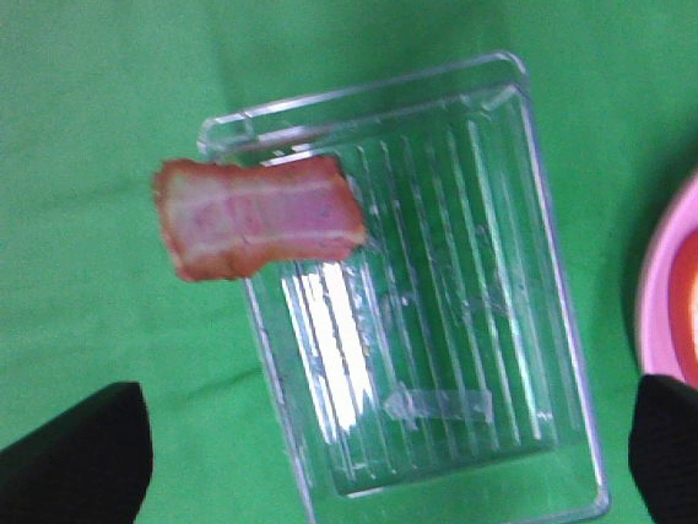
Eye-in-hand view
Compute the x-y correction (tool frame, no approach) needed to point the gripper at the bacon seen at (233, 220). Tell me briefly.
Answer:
Slide 6.1cm to the left and 0.1cm up.
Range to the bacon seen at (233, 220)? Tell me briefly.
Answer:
The depth is 24.6cm.
